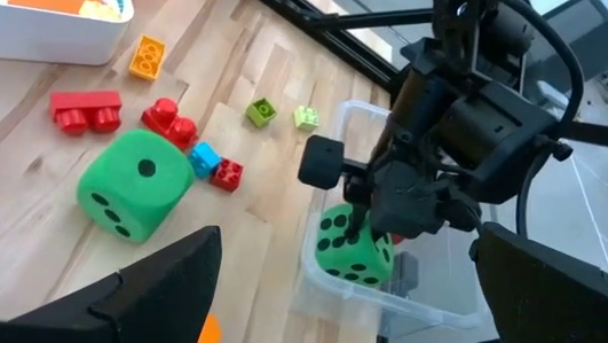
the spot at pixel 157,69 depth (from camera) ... 469 millimetres
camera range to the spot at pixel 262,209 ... 488 millimetres
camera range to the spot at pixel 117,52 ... 477 millimetres
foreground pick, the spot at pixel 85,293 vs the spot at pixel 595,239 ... The spot at pixel 85,293
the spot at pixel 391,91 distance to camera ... 802 millimetres
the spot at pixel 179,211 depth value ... 425 millimetres
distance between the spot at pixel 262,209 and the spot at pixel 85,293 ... 421 millimetres
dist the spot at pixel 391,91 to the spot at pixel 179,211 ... 547 millimetres
